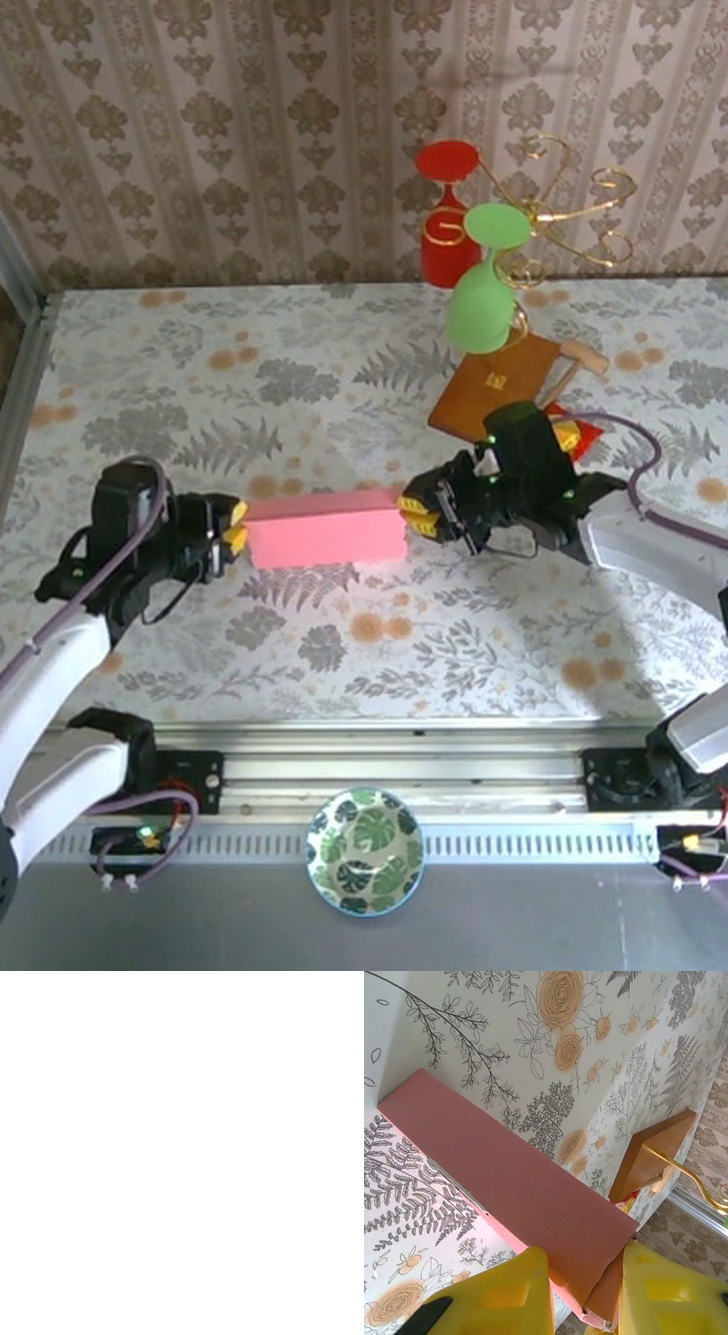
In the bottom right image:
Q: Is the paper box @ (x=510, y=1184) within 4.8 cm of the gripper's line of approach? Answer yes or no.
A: Yes
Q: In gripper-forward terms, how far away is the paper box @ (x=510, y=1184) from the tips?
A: 21 mm
